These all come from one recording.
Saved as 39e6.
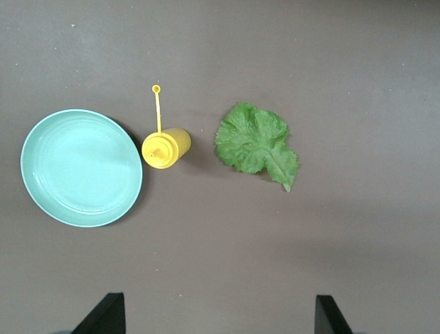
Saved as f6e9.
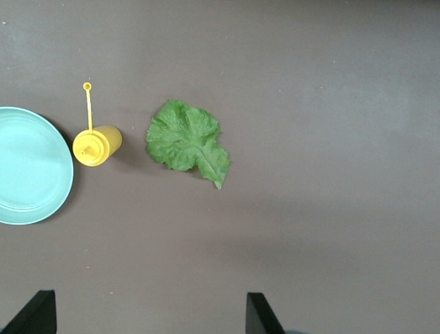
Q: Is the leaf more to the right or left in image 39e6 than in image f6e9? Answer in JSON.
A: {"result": "right"}
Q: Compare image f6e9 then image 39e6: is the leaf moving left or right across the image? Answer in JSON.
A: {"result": "right"}
